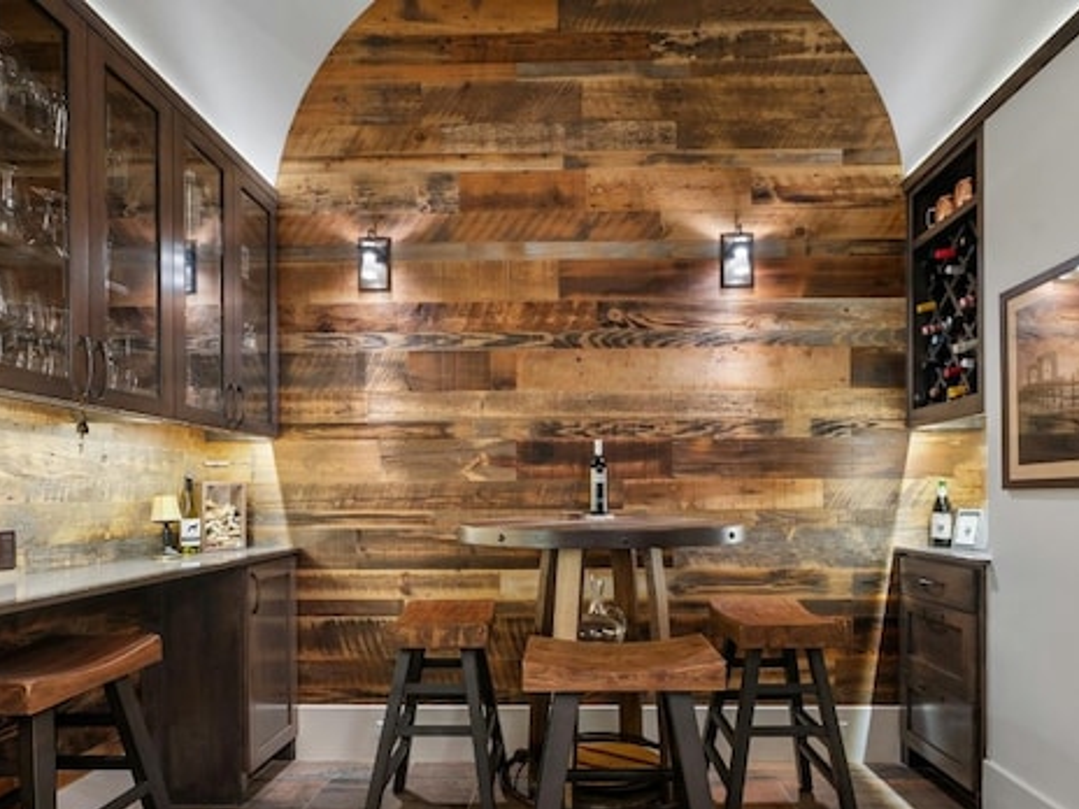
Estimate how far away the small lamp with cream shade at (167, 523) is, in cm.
302.0
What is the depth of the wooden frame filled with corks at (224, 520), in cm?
332.8
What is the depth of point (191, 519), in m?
3.133
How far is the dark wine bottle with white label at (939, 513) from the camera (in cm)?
338.7
